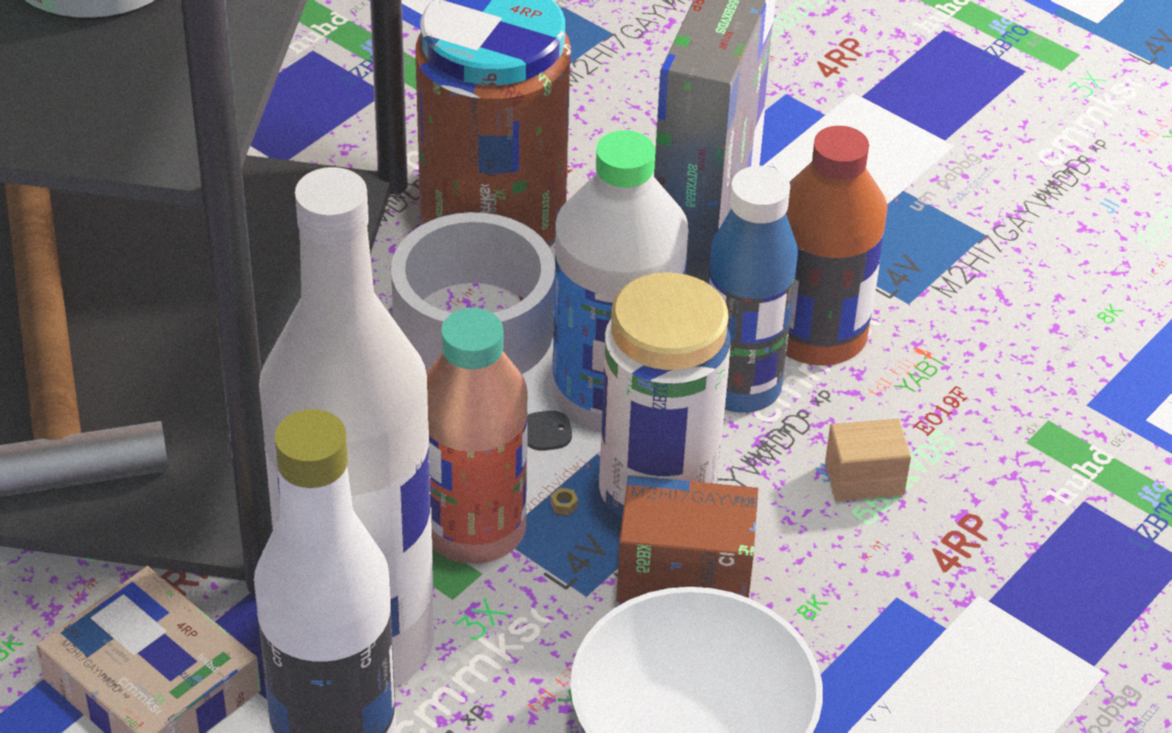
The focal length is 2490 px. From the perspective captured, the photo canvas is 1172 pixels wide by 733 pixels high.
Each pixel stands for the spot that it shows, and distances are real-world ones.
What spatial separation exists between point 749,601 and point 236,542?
0.270 m

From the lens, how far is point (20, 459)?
1.301 meters

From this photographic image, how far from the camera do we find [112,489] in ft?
4.335

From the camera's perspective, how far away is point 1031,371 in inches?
55.65

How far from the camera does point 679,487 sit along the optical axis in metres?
1.280

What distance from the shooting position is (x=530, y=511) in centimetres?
133.0

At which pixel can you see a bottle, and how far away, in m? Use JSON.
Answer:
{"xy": [755, 286], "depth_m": 1.316}

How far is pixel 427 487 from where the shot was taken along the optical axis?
117.7cm

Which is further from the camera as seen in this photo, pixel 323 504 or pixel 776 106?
pixel 776 106

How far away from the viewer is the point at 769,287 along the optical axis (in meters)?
1.318

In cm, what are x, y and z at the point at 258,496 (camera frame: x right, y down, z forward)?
(-16.1, 6.4, 123.0)

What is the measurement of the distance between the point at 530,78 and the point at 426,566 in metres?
0.309

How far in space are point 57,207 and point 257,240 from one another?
0.405 feet

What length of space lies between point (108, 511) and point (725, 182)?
14.81 inches

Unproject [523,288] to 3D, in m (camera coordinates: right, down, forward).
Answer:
(-0.036, -0.045, 1.439)

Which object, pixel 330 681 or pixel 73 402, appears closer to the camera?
pixel 330 681

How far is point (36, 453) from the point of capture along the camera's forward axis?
4.275 ft
